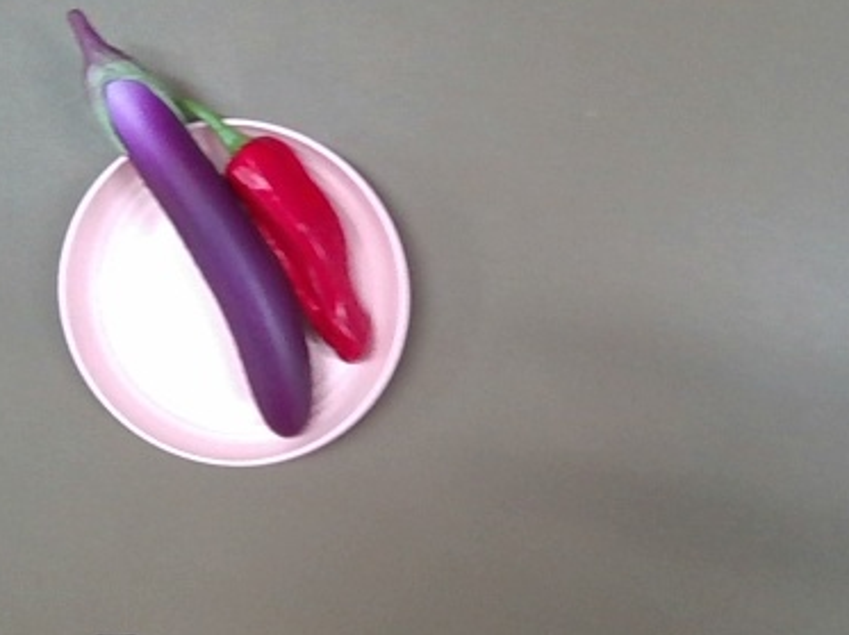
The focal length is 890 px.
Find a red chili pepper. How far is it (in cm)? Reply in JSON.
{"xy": [290, 205], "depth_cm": 48.0}
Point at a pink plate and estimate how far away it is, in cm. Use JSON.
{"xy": [146, 335], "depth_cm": 52.5}
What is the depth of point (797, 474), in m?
0.558
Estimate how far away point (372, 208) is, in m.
0.509
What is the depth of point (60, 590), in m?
0.554
